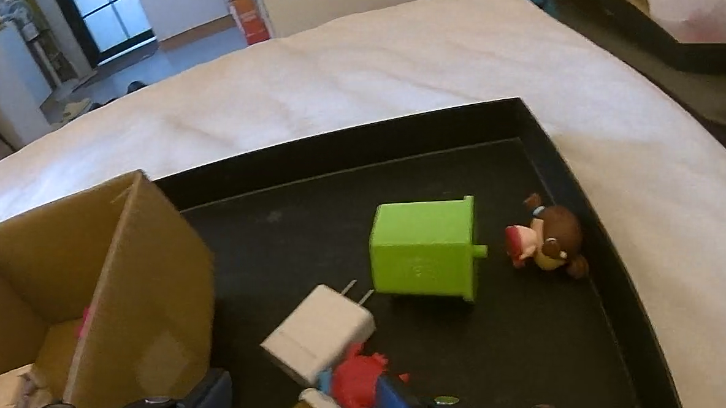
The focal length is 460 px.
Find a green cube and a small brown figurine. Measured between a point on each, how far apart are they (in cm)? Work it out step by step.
Green cube: pixel (423, 250), depth ≈ 20.6 cm
Small brown figurine: pixel (552, 239), depth ≈ 20.7 cm
Difference in the image plane ≈ 7.1 cm
Depth difference = 20.7 - 20.6 = 0.1 cm
Distance = √(difference in the image plane² + depth difference²) = √(7.1² + 0.1²) = 7.1 cm
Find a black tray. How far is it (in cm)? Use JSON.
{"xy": [283, 217], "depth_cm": 31.2}
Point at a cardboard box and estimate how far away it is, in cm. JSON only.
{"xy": [113, 250], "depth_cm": 17.7}
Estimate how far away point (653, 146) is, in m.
0.255
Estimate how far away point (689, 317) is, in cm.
17.2
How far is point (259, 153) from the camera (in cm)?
31.8
